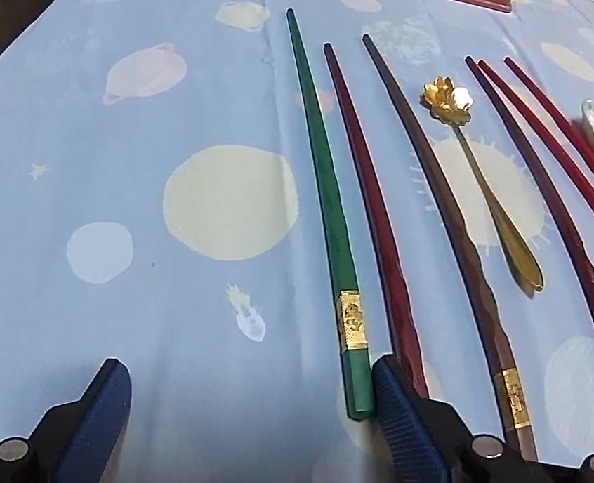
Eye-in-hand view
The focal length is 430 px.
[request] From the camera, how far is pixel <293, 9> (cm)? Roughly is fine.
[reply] 25
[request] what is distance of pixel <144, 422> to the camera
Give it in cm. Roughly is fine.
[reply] 11
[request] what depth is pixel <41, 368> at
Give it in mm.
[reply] 112
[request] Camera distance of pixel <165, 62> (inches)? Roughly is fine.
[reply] 8
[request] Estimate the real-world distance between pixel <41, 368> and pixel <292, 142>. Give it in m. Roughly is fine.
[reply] 0.13
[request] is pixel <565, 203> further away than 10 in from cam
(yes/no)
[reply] no
